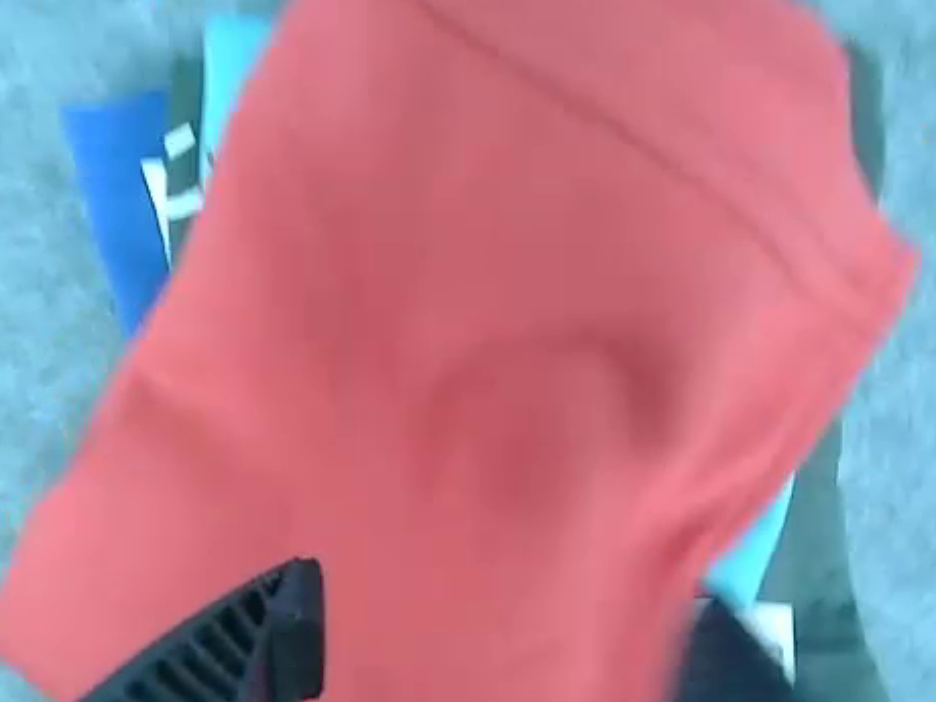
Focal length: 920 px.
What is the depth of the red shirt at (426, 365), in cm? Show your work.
True size ~ 12.8 cm
Edges: (183, 253), (756, 518)
Size in pixels = sqrt((756 - 183)**2 + (518 - 253)**2) = 631 px
Depth = focal length * true size / size in pixels = 920 * 12.8 / 631 = 18.7 cm
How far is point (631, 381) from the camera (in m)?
0.17
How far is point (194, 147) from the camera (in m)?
0.21
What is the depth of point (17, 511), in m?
0.25
